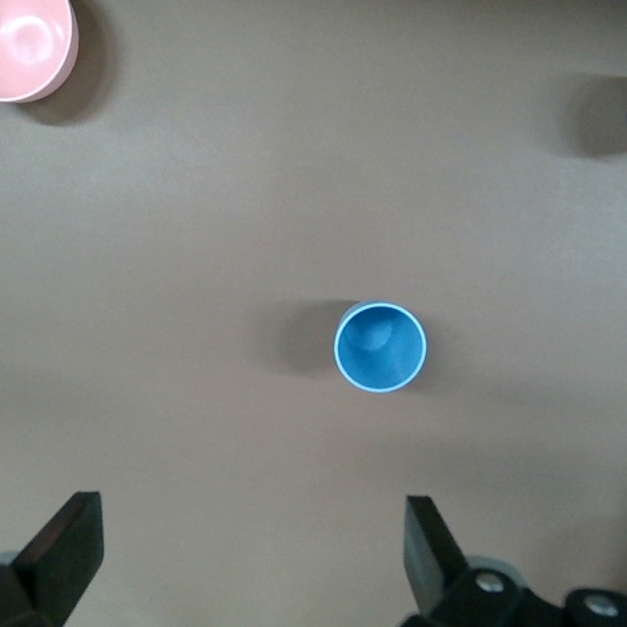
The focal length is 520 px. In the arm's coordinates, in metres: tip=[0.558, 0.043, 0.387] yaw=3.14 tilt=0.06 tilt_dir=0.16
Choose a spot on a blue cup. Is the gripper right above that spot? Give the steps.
Blue cup: at (378, 344)
Going straight down, the gripper lands at: (299, 329)
Error right in the picture ~ 0.085 m
Error up in the picture ~ -0.015 m
Picture right, in the arm's axes = (cos(yaw), sin(yaw)) = (cos(3.14), sin(3.14)) = (-1.000, 0.002)
Picture up, in the arm's axes = (-sin(yaw), cos(yaw)) = (-0.002, -1.000)
Move = error right * picture right + error up * picture up = 0.085 * (-1.000, 0.002) + (-0.015) * (-0.002, -1.000) = (-0.085, 0.015) m
Goal = tip + move = (0.558, 0.043) + (-0.085, 0.015) = (0.473, 0.058) m
Length of the move = sqrt((-0.085)**2 + 0.015**2) = 0.086 m
Lined up (within 0.02 m)? 0.086 >= 0.02, so no
